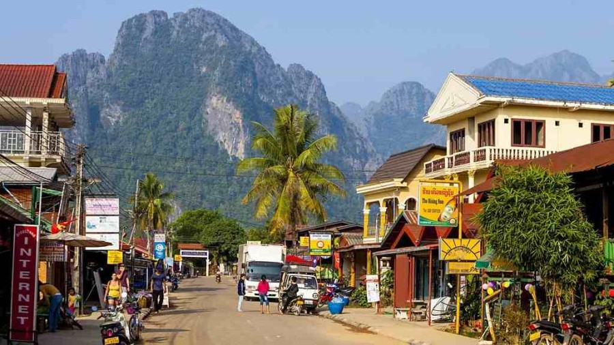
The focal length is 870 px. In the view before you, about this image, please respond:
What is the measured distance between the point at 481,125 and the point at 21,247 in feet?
95.3

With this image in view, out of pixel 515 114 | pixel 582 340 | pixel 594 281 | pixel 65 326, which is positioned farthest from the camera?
pixel 515 114

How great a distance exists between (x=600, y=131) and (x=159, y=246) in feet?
92.6

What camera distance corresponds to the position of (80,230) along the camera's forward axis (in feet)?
112

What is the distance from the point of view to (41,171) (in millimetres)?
34500

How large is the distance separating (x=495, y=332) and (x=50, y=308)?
12.0 meters

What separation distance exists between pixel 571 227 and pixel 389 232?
1567cm

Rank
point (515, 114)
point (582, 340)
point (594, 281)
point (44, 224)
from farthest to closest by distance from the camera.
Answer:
point (515, 114) → point (44, 224) → point (594, 281) → point (582, 340)

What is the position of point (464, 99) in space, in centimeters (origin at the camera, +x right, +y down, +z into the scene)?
(778, -358, 4266)

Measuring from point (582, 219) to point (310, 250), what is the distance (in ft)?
103

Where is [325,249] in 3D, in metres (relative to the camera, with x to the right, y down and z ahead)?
(1.05, 4.50, 50.38)

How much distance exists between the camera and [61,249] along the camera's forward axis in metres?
27.5

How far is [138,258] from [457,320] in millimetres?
38158

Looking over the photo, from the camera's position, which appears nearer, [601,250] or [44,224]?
[601,250]

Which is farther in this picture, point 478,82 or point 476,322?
point 478,82

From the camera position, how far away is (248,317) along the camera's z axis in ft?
108

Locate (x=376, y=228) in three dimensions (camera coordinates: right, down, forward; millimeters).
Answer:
(4048, 3291, 50625)

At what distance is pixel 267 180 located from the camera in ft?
176

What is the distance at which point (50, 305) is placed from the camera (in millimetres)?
23703

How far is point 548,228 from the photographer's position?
795 inches

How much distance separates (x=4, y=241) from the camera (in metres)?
21.4

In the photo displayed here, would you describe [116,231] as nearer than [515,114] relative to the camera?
Yes

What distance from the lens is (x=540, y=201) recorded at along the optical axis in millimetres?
20562
